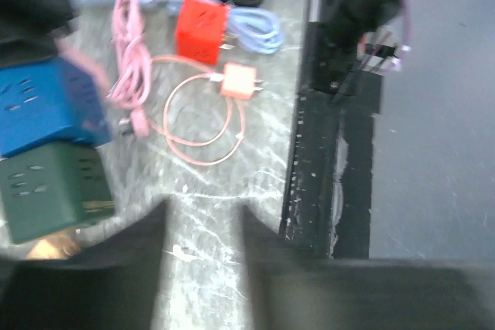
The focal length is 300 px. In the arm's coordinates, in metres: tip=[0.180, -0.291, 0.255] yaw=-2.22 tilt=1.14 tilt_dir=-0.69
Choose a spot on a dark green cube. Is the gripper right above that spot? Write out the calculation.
Dark green cube: pixel (51, 180)
Where the gripper would land: (193, 227)
Gap right in the picture ≈ -0.097 m
Gap up in the picture ≈ 0.017 m
Picture right, in the arm's axes = (cos(yaw), sin(yaw)) = (cos(-2.22), sin(-2.22)) = (-0.605, -0.797)
Picture up, in the arm's axes = (-sin(yaw), cos(yaw)) = (0.797, -0.605)
Move = gap right × picture right + gap up × picture up = -0.097 × (-0.605, -0.797) + 0.017 × (0.797, -0.605) = (0.072, 0.067) m
Goal = tip + move = (0.180, -0.291) + (0.072, 0.067) = (0.252, -0.224) m
Length of the move = √(0.072² + 0.067²) = 0.098 m
Lined up (within 0.02 m)? 0.098 ≥ 0.02, so no
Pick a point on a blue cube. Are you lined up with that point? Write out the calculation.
Blue cube: pixel (40, 95)
Where the gripper would land: (193, 227)
Gap right in the picture ≈ -0.105 m
Gap up in the picture ≈ 0.069 m
Picture right, in the arm's axes = (cos(yaw), sin(yaw)) = (cos(-2.22), sin(-2.22)) = (-0.605, -0.797)
Picture up, in the arm's axes = (-sin(yaw), cos(yaw)) = (0.797, -0.605)
Move = gap right × picture right + gap up × picture up = -0.105 × (-0.605, -0.797) + 0.069 × (0.797, -0.605) = (0.119, 0.042) m
Goal = tip + move = (0.180, -0.291) + (0.119, 0.042) = (0.299, -0.249) m
Length of the move = √(0.119² + 0.042²) = 0.126 m
Lined up (within 0.02 m)? 0.126 ≥ 0.02, so no
